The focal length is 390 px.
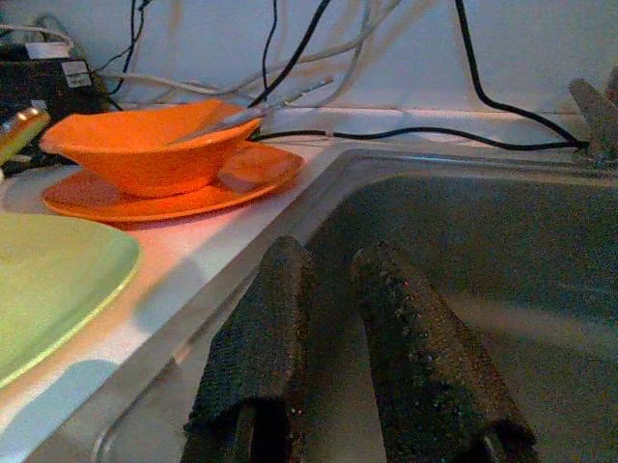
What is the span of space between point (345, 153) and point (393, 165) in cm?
5.8

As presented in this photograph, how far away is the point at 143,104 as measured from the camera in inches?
22.42

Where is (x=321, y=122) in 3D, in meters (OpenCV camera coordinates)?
(0.016, -0.135, 0.491)

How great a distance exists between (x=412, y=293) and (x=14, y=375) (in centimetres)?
15.9

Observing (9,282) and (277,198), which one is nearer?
(9,282)

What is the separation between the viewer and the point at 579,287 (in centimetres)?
37.9

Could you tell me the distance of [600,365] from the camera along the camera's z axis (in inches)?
14.40

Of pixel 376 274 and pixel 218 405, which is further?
pixel 376 274

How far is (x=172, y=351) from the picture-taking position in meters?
0.17

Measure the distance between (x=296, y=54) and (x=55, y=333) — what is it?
1.143 feet

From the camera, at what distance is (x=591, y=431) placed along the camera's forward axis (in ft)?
1.03

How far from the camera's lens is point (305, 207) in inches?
12.41

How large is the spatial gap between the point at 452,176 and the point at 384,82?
0.15 metres

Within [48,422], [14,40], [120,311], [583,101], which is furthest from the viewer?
[14,40]

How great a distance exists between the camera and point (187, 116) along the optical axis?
0.41 meters

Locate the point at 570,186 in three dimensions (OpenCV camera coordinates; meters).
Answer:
(0.239, -0.039, 0.349)

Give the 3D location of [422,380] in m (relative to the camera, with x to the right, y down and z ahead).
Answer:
(0.018, 0.024, 0.062)

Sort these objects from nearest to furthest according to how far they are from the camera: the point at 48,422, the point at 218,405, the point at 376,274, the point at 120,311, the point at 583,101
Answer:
the point at 218,405
the point at 376,274
the point at 48,422
the point at 120,311
the point at 583,101

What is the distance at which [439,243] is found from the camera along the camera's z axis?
0.40m

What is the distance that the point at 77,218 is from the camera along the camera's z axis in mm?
270

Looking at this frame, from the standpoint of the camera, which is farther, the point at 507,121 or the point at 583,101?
the point at 507,121

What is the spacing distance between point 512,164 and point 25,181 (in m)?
0.50
